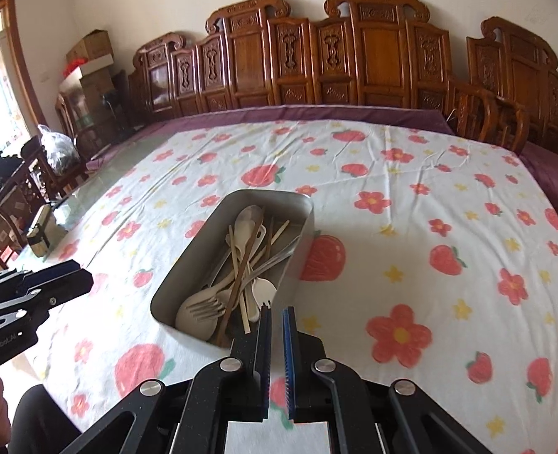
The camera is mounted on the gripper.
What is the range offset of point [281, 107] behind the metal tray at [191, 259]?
36.5 inches farther.
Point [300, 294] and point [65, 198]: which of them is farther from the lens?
It would be point [65, 198].
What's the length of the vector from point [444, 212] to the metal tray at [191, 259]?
About 14.1 inches, straight-line.
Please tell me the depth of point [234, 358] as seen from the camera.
It's 3.1 inches away.
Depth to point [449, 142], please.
19.9 inches or so.
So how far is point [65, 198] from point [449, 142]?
I get 46.9 inches.
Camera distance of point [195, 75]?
The camera is 52.8 inches from point [195, 75].
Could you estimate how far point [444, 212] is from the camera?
13.0 inches or so.
